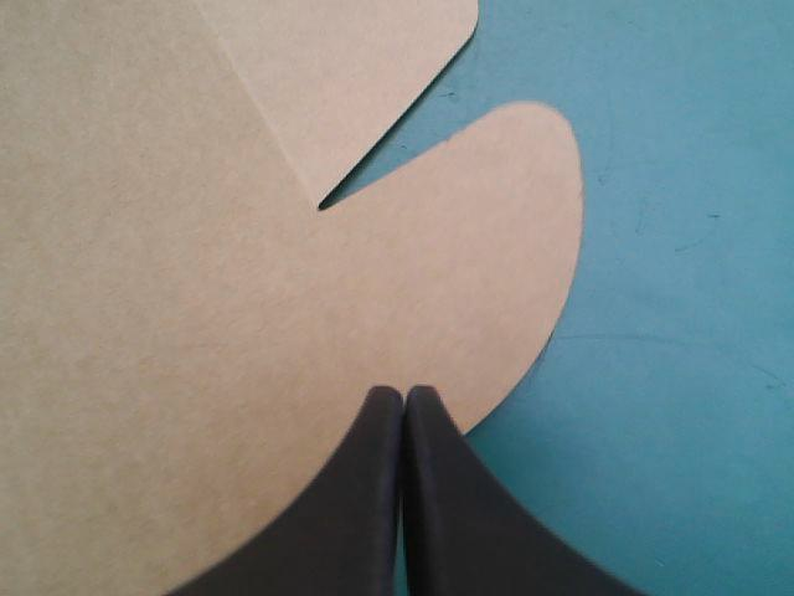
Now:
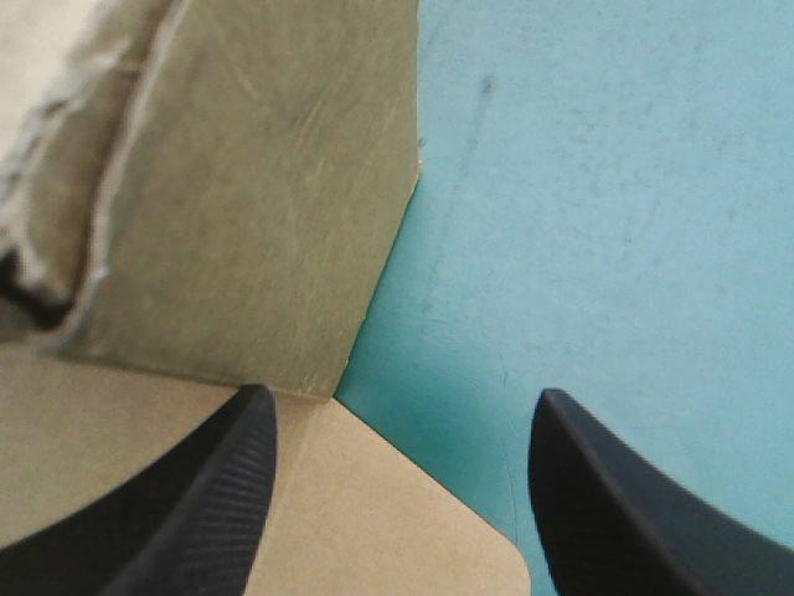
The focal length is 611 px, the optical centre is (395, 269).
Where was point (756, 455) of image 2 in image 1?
out of view
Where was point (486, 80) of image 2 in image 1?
out of view
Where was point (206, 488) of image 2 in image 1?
on the gripper
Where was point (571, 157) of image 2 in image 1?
out of view
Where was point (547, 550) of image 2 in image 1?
on the gripper
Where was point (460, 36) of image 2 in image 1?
out of view
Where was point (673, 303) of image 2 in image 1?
out of view
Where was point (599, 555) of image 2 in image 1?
on the gripper
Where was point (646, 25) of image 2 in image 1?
out of view
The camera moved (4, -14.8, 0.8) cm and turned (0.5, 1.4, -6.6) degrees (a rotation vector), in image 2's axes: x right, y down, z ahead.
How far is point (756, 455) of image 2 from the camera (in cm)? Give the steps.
Same point in image 1: out of view, so can't triangulate
Depth ≈ 23.5 cm
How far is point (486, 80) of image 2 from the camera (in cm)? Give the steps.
Same point in image 1: out of view, so can't triangulate
Depth ≈ 26.2 cm
